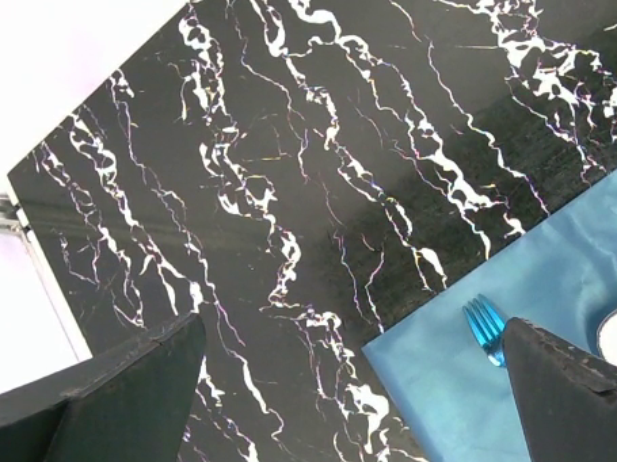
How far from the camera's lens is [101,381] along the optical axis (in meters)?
0.096

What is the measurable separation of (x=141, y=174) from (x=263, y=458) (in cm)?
29.7

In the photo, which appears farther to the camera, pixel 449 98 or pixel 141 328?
pixel 141 328

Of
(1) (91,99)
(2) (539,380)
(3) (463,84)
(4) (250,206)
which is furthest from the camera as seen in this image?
(1) (91,99)

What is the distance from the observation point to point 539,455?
4.58 inches

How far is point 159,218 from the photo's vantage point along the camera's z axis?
0.531 m

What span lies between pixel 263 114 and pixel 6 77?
236 mm

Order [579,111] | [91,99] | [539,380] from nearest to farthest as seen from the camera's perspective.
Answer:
[539,380]
[579,111]
[91,99]

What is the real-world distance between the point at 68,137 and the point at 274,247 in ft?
0.890

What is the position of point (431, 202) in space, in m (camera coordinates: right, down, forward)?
(0.100, -0.023, 0.422)

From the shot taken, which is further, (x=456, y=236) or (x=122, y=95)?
(x=122, y=95)

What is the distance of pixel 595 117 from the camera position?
37.6 cm

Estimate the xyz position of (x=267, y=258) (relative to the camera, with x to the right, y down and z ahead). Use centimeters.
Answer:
(-3.6, 2.5, 47.9)

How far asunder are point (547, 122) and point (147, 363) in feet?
1.203

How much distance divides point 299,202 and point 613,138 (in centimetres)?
25.5

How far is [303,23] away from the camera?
48.2 cm

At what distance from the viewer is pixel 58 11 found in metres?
0.479

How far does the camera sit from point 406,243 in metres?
0.428

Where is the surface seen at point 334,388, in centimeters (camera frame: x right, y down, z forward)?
(2.2, 13.4, 44.4)

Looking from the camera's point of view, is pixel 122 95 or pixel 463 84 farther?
pixel 122 95

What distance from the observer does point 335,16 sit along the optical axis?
0.469 meters

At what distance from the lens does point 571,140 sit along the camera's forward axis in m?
0.381

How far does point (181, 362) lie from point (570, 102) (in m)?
0.363
